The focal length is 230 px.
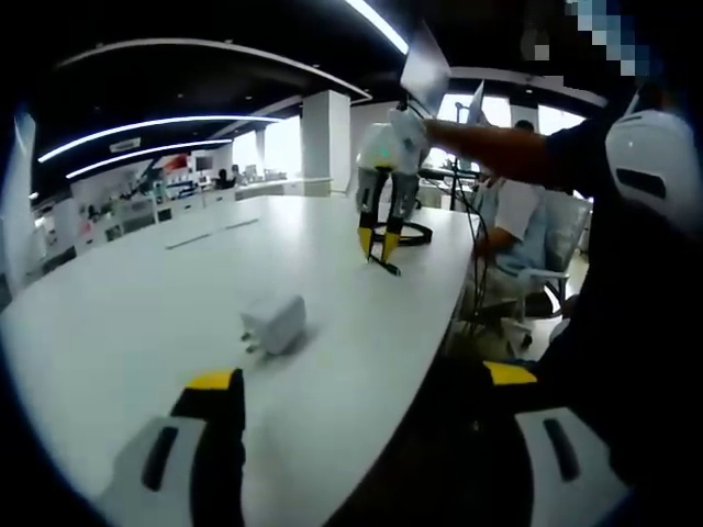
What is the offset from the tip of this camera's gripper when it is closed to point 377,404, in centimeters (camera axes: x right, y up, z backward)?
(1.5, -3.8, -0.8)

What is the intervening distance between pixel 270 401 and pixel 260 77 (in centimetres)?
441.3

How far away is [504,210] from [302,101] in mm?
4752

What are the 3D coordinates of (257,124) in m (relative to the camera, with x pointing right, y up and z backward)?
(-2.783, 3.959, -5.241)

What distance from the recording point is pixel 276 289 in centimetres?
27.6

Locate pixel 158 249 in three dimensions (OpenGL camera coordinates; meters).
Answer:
(-0.504, 0.043, -0.436)

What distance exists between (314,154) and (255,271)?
449.2cm

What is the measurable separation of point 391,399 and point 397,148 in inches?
9.60

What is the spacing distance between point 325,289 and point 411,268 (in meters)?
0.128

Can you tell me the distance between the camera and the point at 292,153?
17.029 ft

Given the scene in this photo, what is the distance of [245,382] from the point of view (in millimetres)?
144

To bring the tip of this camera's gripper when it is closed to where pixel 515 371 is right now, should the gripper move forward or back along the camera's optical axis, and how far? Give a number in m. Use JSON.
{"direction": "back", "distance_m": 0.043}

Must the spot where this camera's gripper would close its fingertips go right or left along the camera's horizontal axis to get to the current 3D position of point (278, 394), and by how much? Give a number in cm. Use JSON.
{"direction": "left", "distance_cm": 5.2}

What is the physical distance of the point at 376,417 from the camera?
123 mm

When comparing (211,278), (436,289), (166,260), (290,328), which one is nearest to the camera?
(290,328)

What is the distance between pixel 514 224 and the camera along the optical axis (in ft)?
2.712

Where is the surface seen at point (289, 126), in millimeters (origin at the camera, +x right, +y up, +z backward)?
(-1726, 3550, -5021)

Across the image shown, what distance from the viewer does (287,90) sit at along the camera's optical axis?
348.8 centimetres

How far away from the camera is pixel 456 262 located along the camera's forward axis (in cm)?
34.7

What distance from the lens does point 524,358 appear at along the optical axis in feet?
3.242

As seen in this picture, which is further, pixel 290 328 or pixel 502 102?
pixel 502 102

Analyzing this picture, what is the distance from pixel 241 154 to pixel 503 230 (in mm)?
7283

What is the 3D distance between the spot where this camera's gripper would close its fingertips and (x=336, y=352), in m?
0.060

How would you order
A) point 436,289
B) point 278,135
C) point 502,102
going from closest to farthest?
point 436,289 → point 502,102 → point 278,135

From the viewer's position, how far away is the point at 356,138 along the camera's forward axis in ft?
16.117
